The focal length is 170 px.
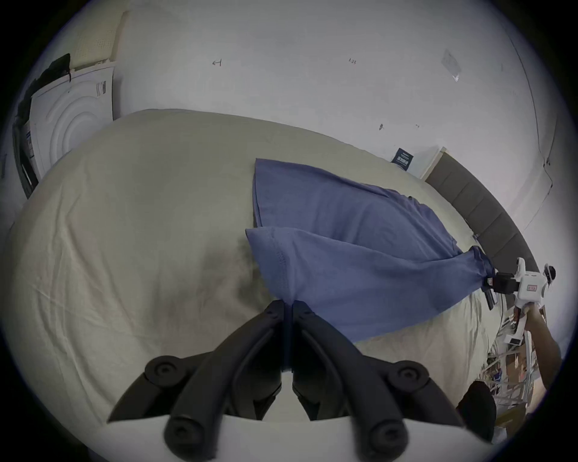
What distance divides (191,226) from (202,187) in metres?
0.087

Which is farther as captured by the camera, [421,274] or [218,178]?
[218,178]

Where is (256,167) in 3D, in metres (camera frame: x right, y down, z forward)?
(-0.068, -0.131, 0.332)

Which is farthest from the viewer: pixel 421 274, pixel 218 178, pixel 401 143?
pixel 401 143

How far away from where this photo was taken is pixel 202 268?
0.169 metres

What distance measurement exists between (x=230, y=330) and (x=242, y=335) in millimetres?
89

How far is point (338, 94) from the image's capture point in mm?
687

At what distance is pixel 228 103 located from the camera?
0.674m

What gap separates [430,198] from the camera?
698 mm

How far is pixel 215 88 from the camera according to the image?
603 mm

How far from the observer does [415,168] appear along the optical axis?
105.0cm

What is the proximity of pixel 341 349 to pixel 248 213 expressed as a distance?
21.6 centimetres

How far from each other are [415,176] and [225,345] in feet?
5.122

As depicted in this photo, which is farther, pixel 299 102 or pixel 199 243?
pixel 299 102

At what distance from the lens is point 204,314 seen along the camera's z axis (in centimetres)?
14.0

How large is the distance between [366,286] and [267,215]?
17.1 centimetres

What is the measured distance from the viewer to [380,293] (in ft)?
0.672

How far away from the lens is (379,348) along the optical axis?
0.160 meters

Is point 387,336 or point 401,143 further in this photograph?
point 401,143

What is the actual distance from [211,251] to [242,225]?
0.058m

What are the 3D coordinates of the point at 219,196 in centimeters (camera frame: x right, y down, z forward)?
(-11.1, -5.6, 25.3)

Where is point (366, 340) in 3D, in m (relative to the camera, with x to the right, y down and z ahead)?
(0.093, 0.131, 0.165)

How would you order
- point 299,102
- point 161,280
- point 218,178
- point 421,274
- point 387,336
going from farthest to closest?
point 299,102 > point 218,178 > point 421,274 > point 387,336 > point 161,280
